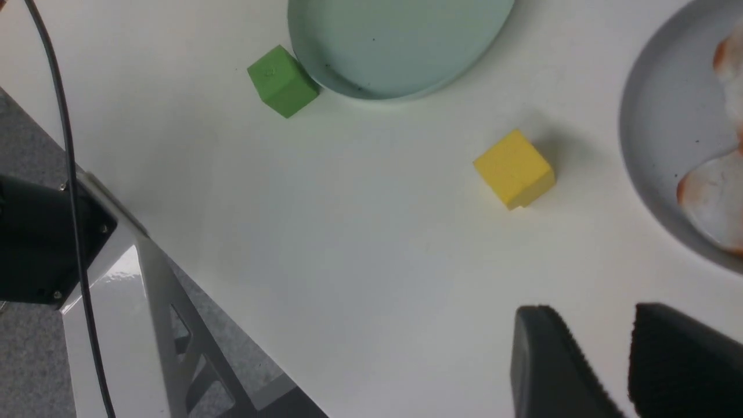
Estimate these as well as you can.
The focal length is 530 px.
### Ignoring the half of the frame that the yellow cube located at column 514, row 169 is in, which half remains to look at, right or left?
Left.

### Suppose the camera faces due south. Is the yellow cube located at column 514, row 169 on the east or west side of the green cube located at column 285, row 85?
West.

